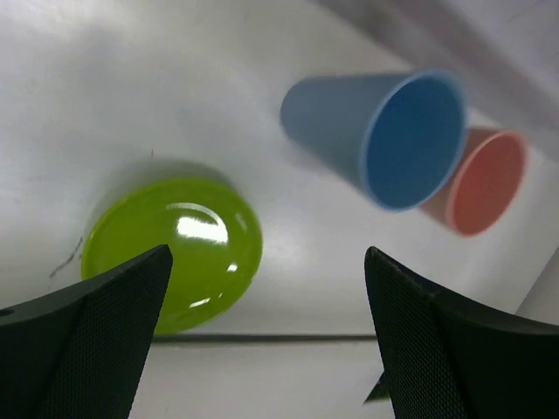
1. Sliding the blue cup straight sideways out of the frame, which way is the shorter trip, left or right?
right
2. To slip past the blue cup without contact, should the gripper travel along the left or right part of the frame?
left
